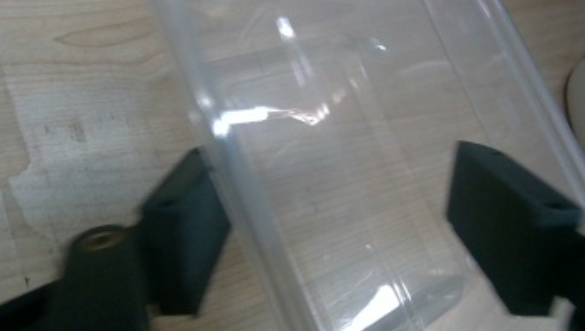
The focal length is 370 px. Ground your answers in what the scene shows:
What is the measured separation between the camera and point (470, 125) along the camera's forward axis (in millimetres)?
191

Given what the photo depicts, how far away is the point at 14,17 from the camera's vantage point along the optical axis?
0.130 metres

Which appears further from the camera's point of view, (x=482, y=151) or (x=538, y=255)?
(x=482, y=151)

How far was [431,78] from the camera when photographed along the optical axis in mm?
190

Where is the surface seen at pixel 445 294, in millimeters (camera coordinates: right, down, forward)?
(68, 58, 162)

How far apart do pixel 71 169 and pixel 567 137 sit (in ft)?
0.850

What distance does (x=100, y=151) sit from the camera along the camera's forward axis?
129 mm

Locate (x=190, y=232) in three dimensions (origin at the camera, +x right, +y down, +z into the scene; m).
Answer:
(-0.021, 0.014, 0.076)

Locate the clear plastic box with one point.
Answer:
[355, 162]

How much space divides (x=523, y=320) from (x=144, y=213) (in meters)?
0.184

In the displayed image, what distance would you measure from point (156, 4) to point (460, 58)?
6.29 inches

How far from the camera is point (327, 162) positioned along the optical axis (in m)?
0.157

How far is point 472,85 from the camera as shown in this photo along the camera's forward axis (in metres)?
0.200

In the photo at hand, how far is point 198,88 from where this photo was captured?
0.146m

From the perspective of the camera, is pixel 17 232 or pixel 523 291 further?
pixel 17 232

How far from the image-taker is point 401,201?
0.542 feet

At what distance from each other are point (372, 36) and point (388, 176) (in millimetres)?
73
